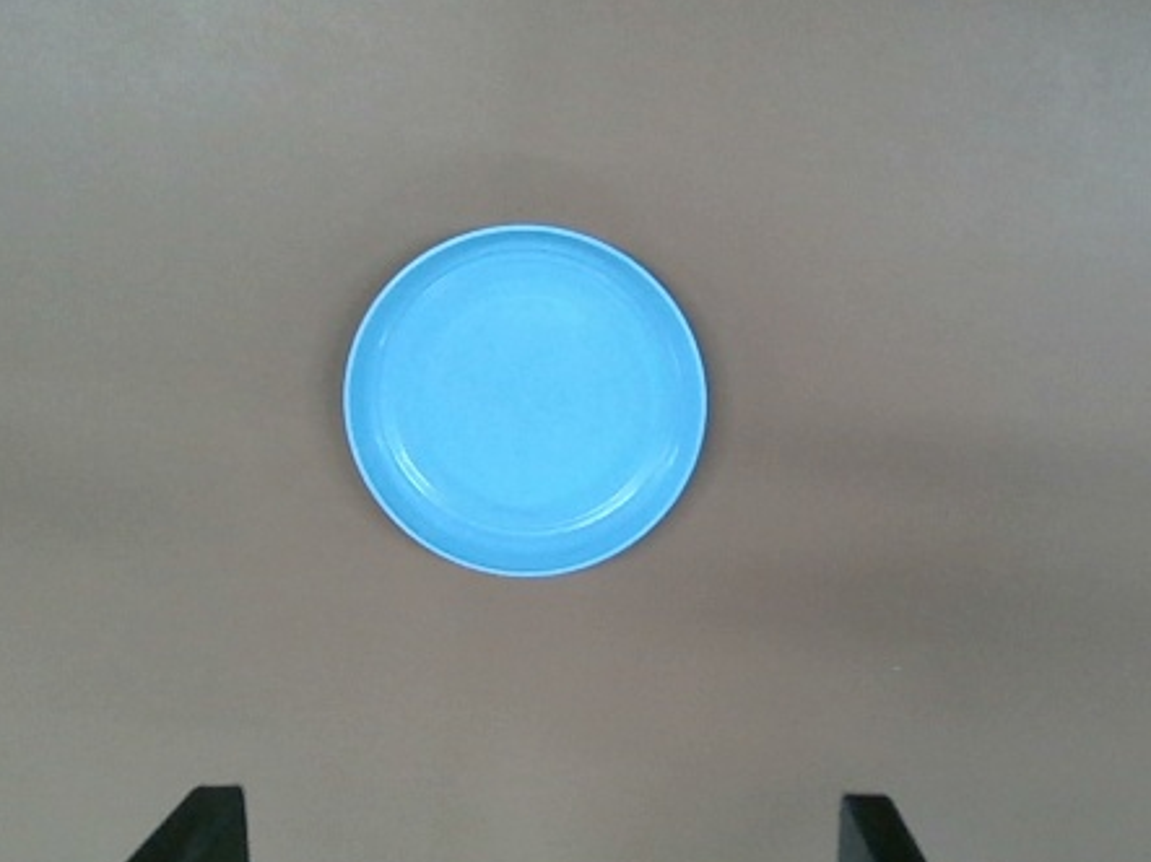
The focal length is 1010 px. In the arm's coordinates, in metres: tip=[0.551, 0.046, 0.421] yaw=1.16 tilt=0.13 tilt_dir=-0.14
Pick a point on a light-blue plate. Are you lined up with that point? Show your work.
Light-blue plate: at (523, 398)
Spot straight below the gripper: (566, 379)
Error right in the picture ≈ -0.026 m
Error up in the picture ≈ -0.011 m
Picture right, in the arm's axes = (cos(yaw), sin(yaw)) = (cos(1.16), sin(1.16)) = (0.399, 0.917)
Picture up, in the arm's axes = (-sin(yaw), cos(yaw)) = (-0.917, 0.399)
Move = error right · picture right + error up · picture up = -0.026 · (0.399, 0.917) + (-0.011) · (-0.917, 0.399) = (0.000, -0.028) m
Goal = tip + move = (0.551, 0.046) + (0.000, -0.028) = (0.551, 0.018) m
Length of the move = √(0.000² + (-0.028)²) = 0.028 m
Lined up (within 0.02 m)? 0.028 ≥ 0.02, so no
